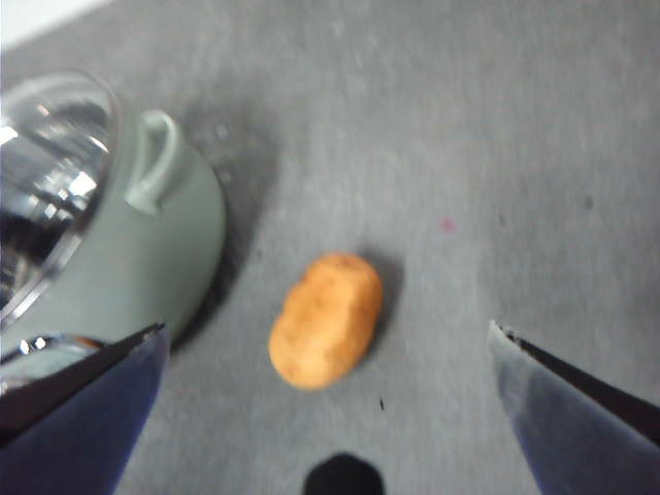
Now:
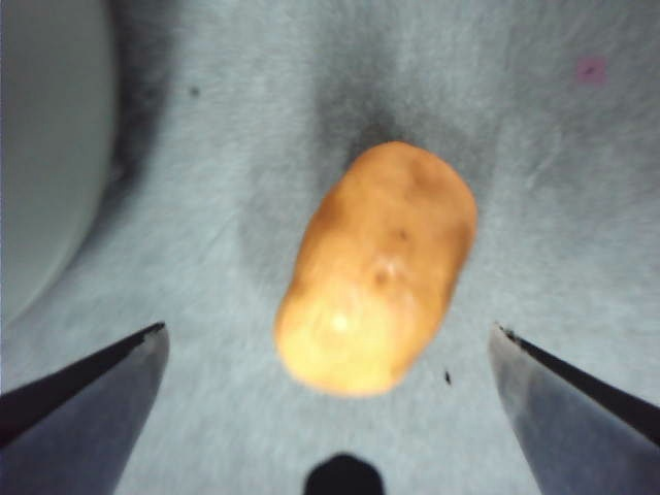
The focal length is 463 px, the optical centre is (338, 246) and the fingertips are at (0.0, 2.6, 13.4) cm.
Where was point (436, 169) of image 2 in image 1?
[355, 260]
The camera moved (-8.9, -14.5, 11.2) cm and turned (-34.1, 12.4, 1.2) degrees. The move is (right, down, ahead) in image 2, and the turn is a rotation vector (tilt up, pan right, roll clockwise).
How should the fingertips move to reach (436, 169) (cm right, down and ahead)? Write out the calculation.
Same point in image 1: (355, 260)
Lens distortion: small
Corrected for the turn = (355, 260) rotated by (34.1, -12.4, -1.2) degrees = (241, -51)
Parallax in y = -51 − 169 = -220 px
Pixels from centre = -51 − 246 = -297 px
Depth = (focal length × move down − pixels from centre × move ahead) ÷ parallax = (463 × (-14.5) − (-297) × 11.2) ÷ (-220) = (-6713.5 − (-3326.4)) ÷ (-220) = -3387.1 ÷ (-220) = 15.4 cm
Right of the camera = (x − centre x) × depth ÷ focal length = (436 − 338) × 15.4 ÷ 463 = 3.3 cm
Down from the camera = (y − centre y) × depth ÷ focal length = (169 − 246) × 15.4 ÷ 463 = -2.6 cm
From the fingertips = (right, down, depth) − fingertips = (3.3, -2.6, 15.4) − (0.0, 2.6, 13.4) = (3.3, -5.2, 2.0) cm
Between the fingers? no
